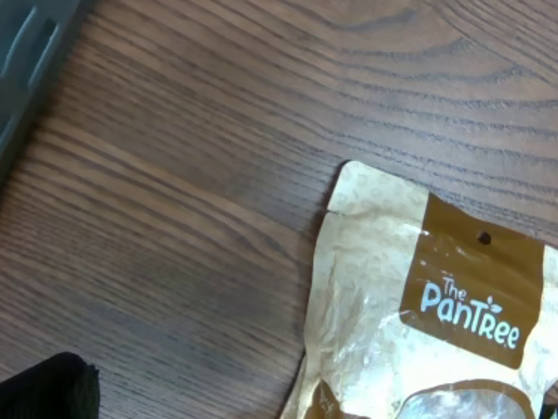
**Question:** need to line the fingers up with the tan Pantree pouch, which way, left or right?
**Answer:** Going by the photo, right.

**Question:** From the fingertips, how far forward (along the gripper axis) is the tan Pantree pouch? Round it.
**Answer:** 4 inches from the fingertips.

